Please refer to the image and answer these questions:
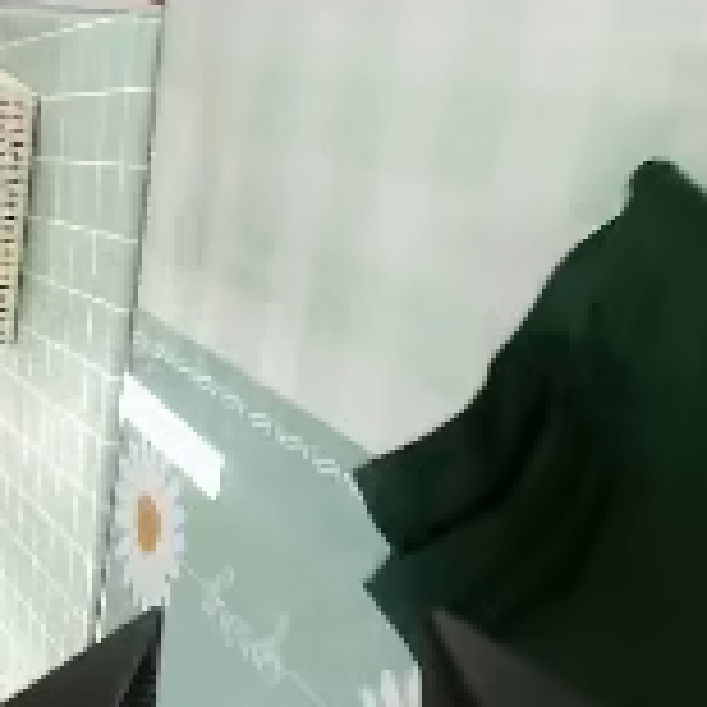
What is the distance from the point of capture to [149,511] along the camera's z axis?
28.27 inches

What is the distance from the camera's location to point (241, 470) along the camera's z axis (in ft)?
1.95

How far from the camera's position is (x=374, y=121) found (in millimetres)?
478

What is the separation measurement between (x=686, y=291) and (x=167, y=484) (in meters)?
0.44

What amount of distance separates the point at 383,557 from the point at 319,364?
0.10 meters

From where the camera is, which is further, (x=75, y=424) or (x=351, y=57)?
(x=75, y=424)

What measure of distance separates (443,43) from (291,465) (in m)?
0.22

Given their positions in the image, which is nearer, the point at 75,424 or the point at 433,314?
the point at 433,314

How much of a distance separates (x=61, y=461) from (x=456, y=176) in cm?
56.8

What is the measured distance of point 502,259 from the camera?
0.40 m

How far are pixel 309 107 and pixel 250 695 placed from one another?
1.059 ft

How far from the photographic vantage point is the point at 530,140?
39.1cm

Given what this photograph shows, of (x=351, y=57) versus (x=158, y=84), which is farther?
(x=158, y=84)

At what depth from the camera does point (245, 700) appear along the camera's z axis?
58.9 cm

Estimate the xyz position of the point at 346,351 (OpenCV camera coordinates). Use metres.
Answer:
(-0.003, -0.001, 0.500)

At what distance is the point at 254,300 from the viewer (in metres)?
0.58

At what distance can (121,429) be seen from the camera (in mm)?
763

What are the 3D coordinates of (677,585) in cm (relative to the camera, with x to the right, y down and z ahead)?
(10.1, 7.3, 33.4)

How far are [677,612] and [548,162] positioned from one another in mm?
160

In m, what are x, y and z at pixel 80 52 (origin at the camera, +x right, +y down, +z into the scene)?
(-0.219, -0.240, 0.850)

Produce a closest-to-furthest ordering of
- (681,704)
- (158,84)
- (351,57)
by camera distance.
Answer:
(681,704), (351,57), (158,84)

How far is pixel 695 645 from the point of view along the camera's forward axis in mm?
328

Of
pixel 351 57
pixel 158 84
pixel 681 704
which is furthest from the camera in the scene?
pixel 158 84
